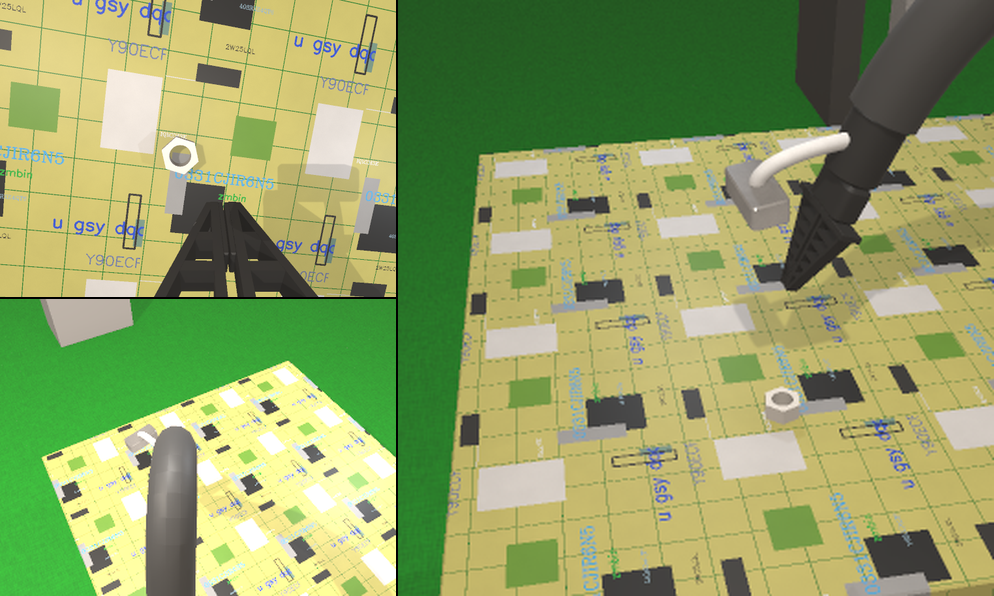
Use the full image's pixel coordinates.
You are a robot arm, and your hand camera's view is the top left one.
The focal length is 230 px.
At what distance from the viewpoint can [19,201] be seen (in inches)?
8.84

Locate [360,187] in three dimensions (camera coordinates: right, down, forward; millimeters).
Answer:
(183, 44, 257)

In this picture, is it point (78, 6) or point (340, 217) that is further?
point (340, 217)

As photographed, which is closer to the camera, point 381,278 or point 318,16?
point 318,16

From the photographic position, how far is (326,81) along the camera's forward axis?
23.9 cm

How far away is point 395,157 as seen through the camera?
0.26 meters

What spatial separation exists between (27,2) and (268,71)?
235mm

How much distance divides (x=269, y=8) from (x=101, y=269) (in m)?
0.32

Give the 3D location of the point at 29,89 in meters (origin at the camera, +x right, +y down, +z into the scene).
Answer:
(-0.159, -0.055, 0.214)

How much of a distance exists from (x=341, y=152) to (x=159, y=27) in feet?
0.76

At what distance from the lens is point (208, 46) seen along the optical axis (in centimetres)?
22.4

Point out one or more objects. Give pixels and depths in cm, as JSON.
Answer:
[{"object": "nut", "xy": [180, 165], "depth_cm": 22.1}]

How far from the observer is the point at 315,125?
9.58 inches

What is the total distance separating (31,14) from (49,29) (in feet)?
0.06

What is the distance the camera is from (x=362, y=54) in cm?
23.9

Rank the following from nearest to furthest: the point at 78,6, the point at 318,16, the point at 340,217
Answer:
1. the point at 78,6
2. the point at 318,16
3. the point at 340,217

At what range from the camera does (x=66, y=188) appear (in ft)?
0.75

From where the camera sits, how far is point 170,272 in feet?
0.23
